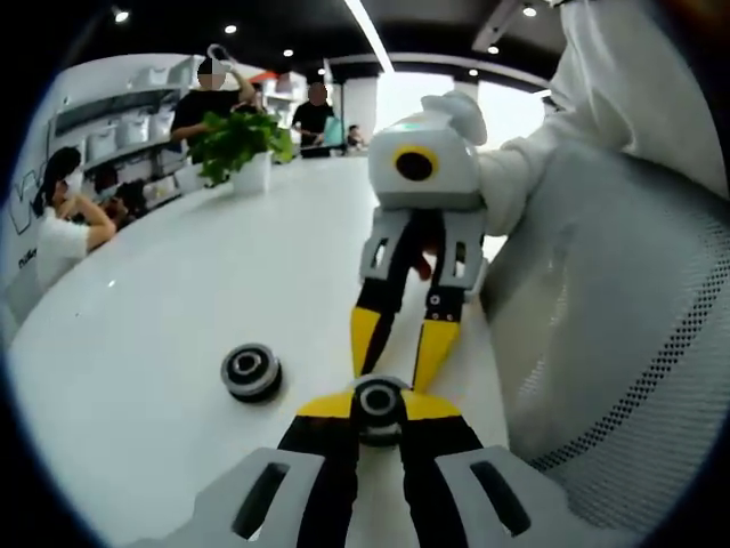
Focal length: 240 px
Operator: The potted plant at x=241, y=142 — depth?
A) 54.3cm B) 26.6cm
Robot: A)
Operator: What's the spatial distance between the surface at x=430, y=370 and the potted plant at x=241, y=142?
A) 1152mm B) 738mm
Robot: B)
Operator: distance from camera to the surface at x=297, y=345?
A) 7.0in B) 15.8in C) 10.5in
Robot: A)
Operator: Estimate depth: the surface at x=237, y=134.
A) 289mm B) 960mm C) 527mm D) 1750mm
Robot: C)
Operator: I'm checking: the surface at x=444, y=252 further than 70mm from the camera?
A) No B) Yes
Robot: B)
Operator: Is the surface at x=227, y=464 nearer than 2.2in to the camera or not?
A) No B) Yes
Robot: A)
